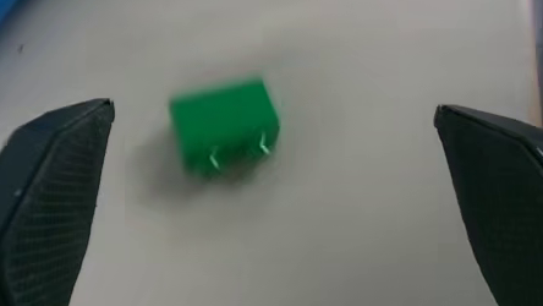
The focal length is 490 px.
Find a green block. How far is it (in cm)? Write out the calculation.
Position in the image: (225, 123)
Edges: (177, 140), (276, 115)
Size in pixels = √((276 − 177)² + (140 − 115)²) = 102 px
True size ≈ 3.1 cm
Depth = focal length × true size / size in pixels = 490 × 3.1 / 102 = 14.9 cm
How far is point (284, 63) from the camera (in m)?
0.17
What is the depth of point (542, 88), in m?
0.17
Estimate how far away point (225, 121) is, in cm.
14.6
